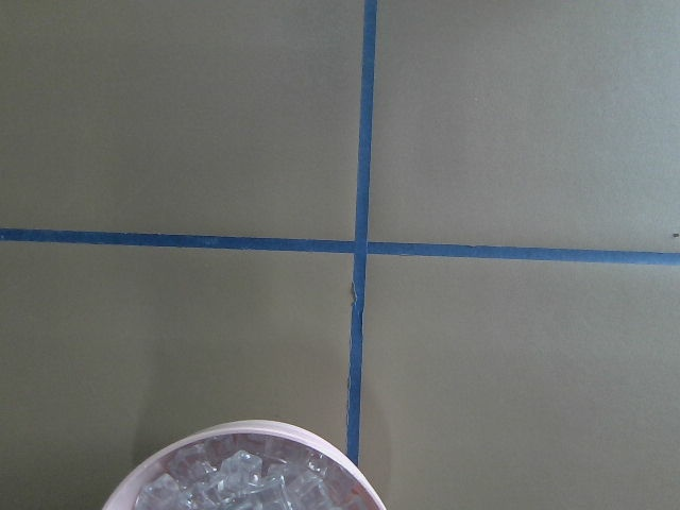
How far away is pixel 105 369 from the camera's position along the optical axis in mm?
399

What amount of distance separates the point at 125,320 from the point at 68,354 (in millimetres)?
54

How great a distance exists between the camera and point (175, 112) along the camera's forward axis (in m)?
0.401

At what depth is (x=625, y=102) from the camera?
40.9cm

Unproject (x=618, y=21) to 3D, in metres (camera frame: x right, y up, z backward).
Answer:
(0.232, 0.194, -0.409)

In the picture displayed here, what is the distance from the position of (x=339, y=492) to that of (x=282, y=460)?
49 mm

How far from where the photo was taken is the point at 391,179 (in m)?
0.405

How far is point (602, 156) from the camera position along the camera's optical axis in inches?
16.07

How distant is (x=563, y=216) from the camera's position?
40.8cm

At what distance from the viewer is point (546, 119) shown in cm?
40.7

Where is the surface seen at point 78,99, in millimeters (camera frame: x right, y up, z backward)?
(-214, 126, -399)

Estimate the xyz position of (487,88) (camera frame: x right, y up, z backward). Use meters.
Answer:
(0.121, 0.136, -0.406)

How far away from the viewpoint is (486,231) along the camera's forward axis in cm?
40.6

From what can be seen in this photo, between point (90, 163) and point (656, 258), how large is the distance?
473 mm

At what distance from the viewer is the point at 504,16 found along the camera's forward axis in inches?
16.03

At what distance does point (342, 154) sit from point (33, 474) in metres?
0.362

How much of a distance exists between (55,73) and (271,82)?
0.176m

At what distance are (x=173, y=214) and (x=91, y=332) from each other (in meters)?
0.116
